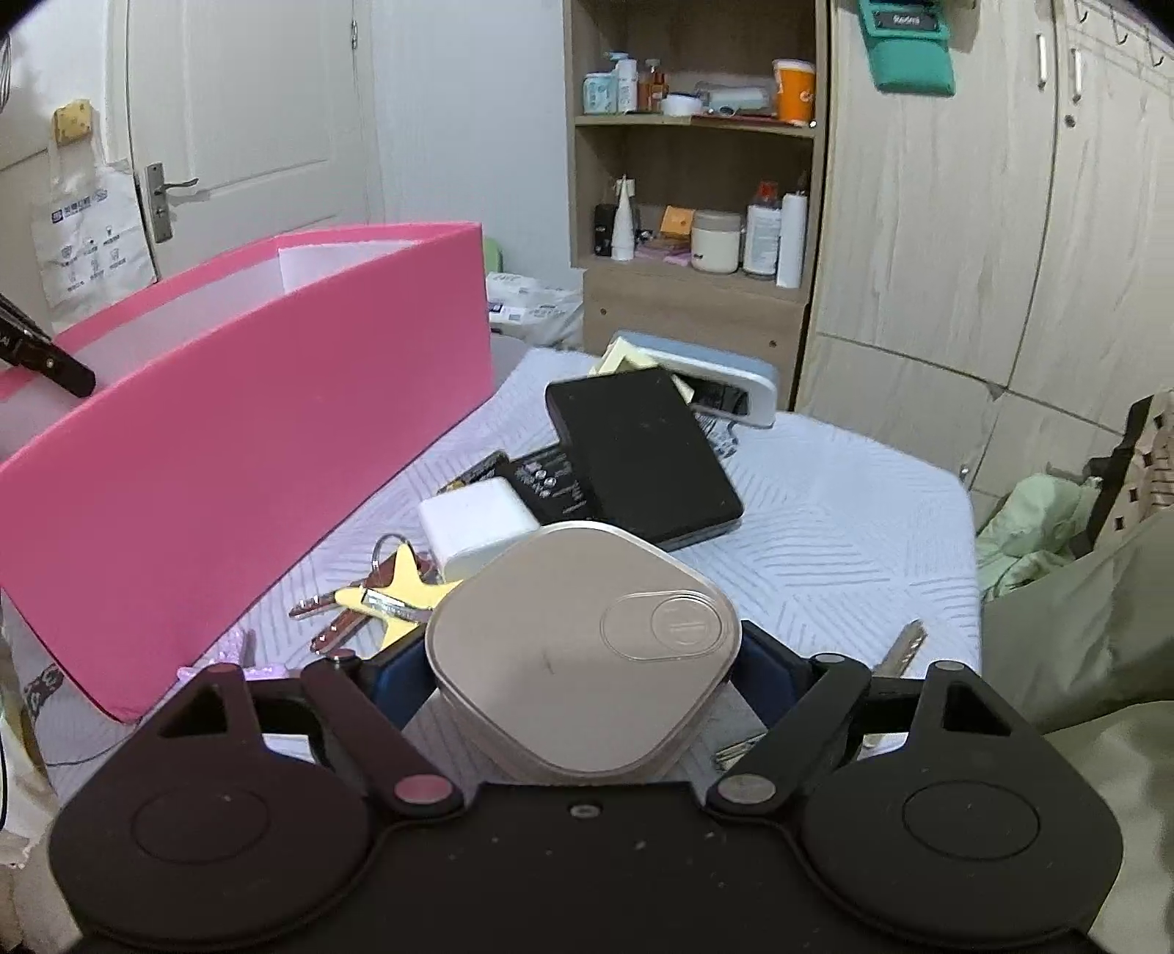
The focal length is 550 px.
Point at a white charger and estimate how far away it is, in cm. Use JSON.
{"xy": [478, 533], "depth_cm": 19.8}
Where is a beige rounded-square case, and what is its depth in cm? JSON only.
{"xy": [580, 654], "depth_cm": 10.5}
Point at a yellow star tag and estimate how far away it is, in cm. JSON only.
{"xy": [397, 595], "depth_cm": 18.8}
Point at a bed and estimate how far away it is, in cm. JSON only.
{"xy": [843, 514], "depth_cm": 23.9}
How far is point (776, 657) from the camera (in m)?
0.100
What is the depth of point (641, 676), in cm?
10.1
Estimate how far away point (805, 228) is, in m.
0.829
